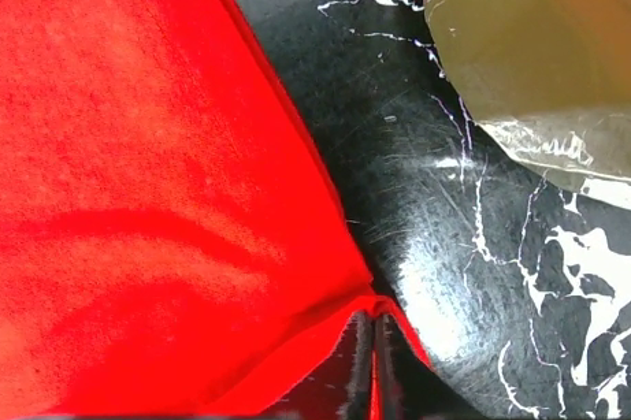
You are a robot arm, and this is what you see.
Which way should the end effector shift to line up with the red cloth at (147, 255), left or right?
Left
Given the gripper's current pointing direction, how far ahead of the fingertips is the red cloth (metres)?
~0.030 meters
